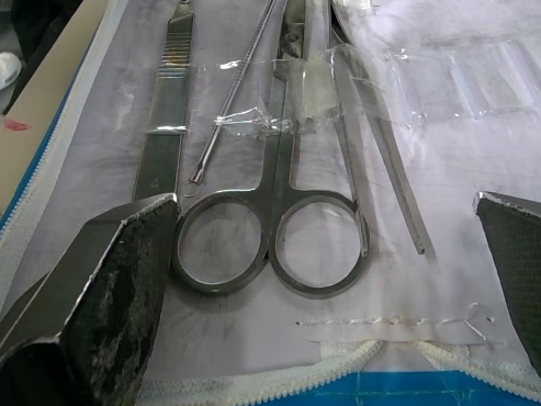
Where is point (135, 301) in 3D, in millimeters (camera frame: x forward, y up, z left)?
(74, -16, 23)

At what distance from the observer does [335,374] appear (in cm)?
7.7

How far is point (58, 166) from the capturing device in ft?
0.35

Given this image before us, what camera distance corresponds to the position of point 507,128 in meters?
0.10

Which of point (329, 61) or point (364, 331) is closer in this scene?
point (364, 331)

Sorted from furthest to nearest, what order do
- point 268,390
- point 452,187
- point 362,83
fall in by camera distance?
point 362,83 → point 452,187 → point 268,390

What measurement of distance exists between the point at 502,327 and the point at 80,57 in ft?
0.47

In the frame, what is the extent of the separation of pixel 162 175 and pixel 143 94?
1.25 inches

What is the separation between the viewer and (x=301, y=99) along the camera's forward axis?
11.9 cm

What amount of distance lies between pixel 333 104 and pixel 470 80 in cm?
3.8

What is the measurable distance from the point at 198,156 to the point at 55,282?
5.4 cm

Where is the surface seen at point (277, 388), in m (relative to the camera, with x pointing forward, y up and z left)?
(0.076, -0.032, -0.001)

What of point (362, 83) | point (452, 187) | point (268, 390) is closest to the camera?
point (268, 390)

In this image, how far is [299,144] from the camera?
109 mm

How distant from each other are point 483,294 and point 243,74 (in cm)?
8.7

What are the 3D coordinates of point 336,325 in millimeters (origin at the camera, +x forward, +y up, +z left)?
(82, -23, -12)

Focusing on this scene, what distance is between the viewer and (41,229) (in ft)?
0.32

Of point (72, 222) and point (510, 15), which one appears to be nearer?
point (72, 222)

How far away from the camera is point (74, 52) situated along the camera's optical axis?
145mm

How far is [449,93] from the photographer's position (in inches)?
4.43

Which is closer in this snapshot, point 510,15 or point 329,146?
point 329,146

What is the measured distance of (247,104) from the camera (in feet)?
0.39

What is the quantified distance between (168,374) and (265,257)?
0.094 feet
